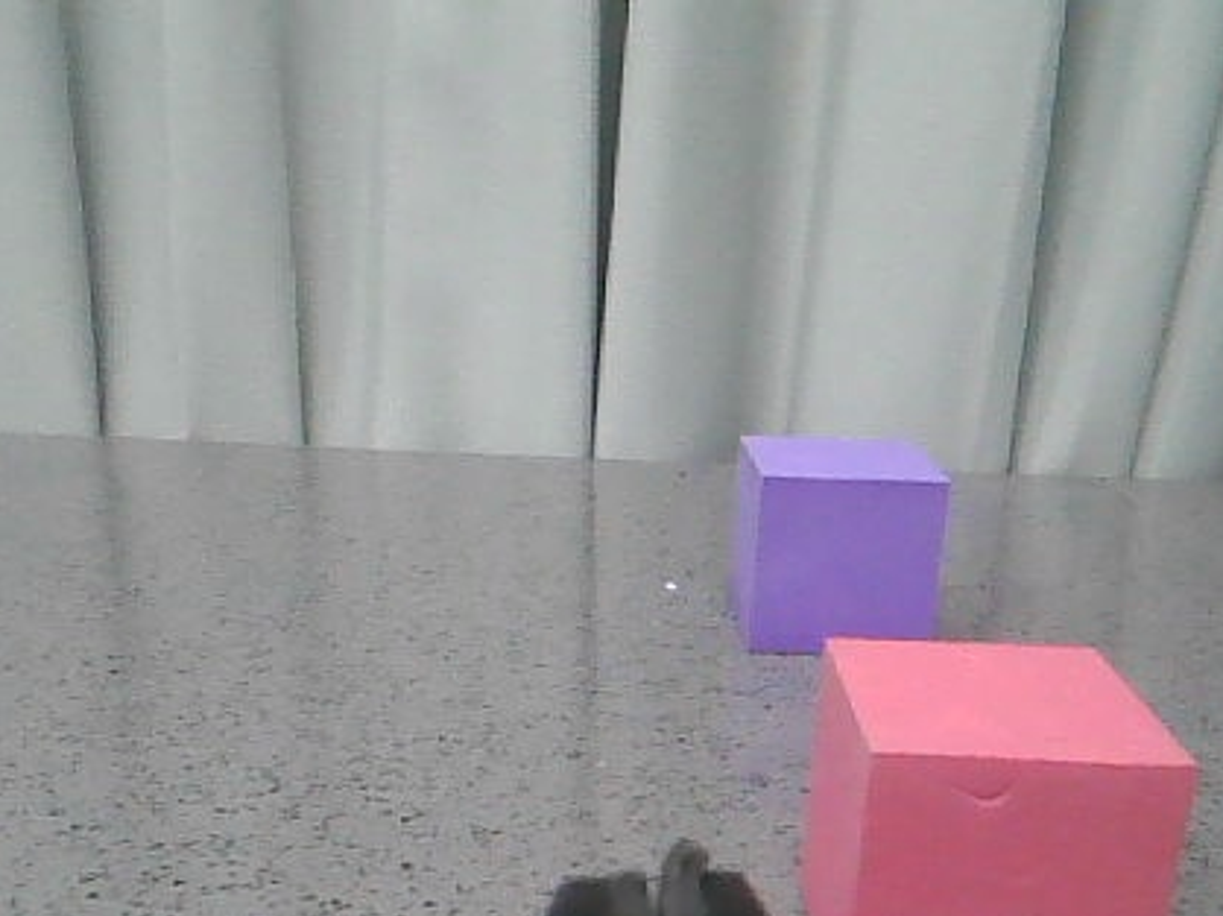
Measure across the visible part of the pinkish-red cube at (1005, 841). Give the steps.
Physical size ≈ 7.8 cm
Opposite edges: (807, 833), (1181, 849)
Size in the image = √((1181 − 807)² + (849 − 833)²) = 374 px
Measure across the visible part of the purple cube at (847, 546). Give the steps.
Physical size ≈ 6.6 cm
Opposite edges: (737, 542), (941, 550)
Size in the image = √((941 − 737)² + (550 − 542)²) = 204 px
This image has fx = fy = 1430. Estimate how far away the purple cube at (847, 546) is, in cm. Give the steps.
Distance from the camera = focal length × physical size ÷ size in the image = 1430 × 6.6 ÷ 204 = 46.3 cm
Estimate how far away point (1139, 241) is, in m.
0.690
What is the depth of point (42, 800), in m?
0.352
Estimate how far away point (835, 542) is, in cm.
45.8
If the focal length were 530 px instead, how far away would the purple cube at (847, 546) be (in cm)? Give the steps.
Distance from the camera = focal length × physical size ÷ size in the image = 530 × 6.6 ÷ 204 = 17.1 cm
